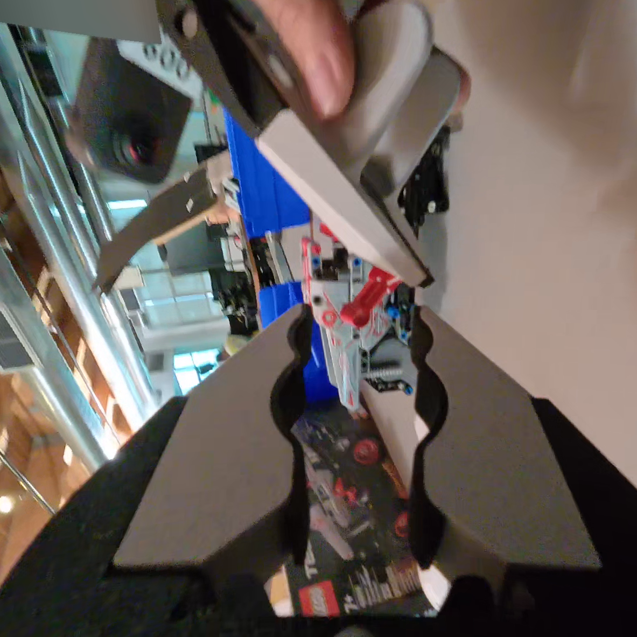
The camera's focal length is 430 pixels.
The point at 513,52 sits 20 centimeters from the camera.
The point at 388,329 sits 31 centimeters from the camera.
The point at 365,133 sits 14 centimeters from the camera.
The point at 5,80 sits 543 centimeters from the camera.
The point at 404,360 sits 31 centimeters from the camera.
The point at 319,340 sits 59 centimeters from the camera.
